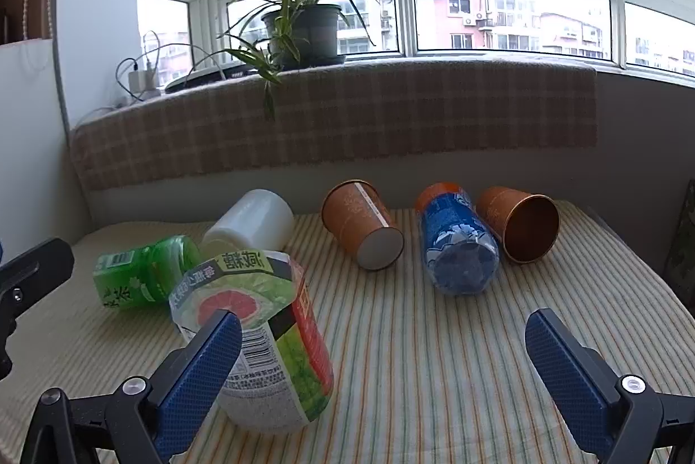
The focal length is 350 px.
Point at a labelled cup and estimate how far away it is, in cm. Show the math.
Location: (354, 212)
Opposite edges: (335, 186), (390, 263)
Apparent size = √((390 - 335)² + (263 - 186)²) = 95 px
Physical size ≈ 10.3 cm
Depth = focal length · physical size / apparent size = 350 · 10.3 / 95 = 37.9 cm
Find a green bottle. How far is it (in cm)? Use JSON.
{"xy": [141, 275], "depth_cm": 27.2}
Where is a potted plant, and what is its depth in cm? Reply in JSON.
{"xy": [301, 26], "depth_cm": 53.2}
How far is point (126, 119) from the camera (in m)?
0.455
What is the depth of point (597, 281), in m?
0.298
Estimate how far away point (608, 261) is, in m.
0.322
